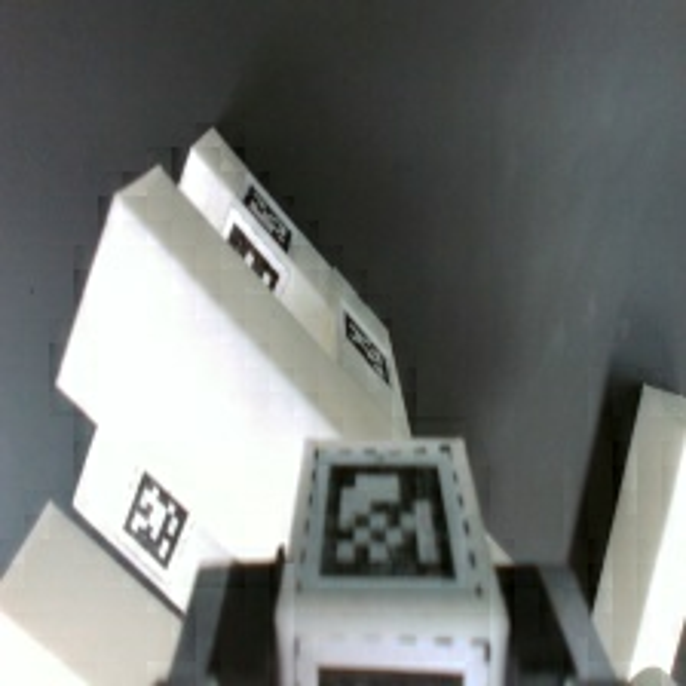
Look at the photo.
Is point <641, 525> in excess of 0.17 meters from the lens?
=> Yes
Of the two, point <59, 592> and point <451, 344>, which is closest to the camera?
=> Point <59, 592>
What's the range from the camera to point <666, 607>?
=> 0.215 meters
What's the camera's distance to point <215, 96>?
=> 0.198 meters
What's the z-distance of point <442, 200> from the camera?
=> 0.210 meters
